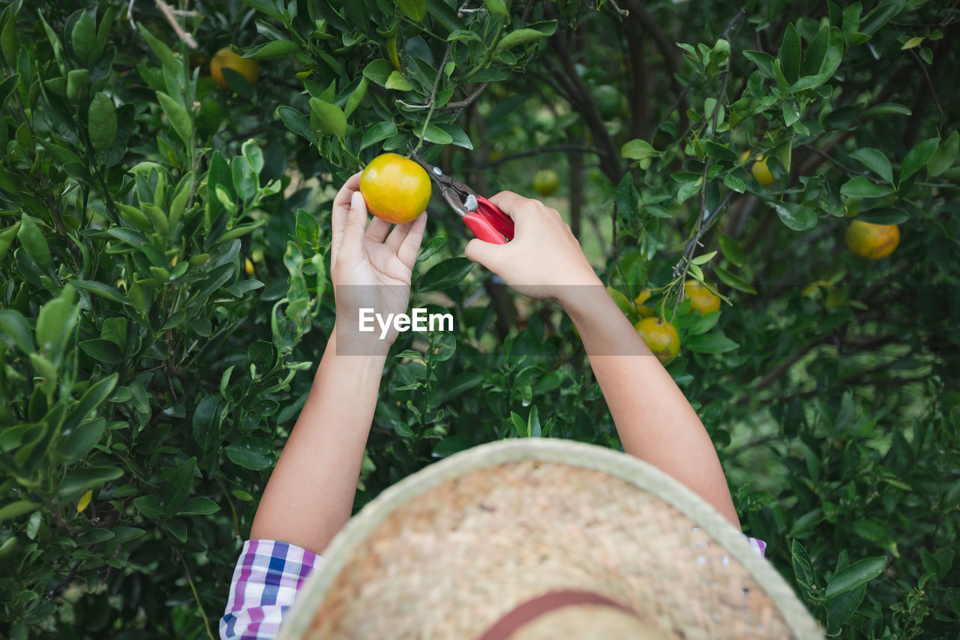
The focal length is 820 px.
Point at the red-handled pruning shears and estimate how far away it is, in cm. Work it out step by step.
Position in the image: (472, 207)
Endpoints: (413, 154), (511, 239)
Size in pixels = √((511 - 413)² + (239 - 154)²) = 130 px
Actual size ≈ 12.6 cm
Depth = focal length · actual size / size in pixels = 820 · 12.6 / 130 = 79.5 cm
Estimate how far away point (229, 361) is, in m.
0.855
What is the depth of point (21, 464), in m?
0.583
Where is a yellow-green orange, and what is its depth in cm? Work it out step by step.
Position in the image: (394, 188)
Endpoints: (367, 165), (422, 211)
Size in pixels = √((422 - 367)² + (211 - 165)²) = 72 px
Actual size ≈ 6.4 cm
Depth = focal length · actual size / size in pixels = 820 · 6.4 / 72 = 72.9 cm
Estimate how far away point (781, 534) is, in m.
1.010
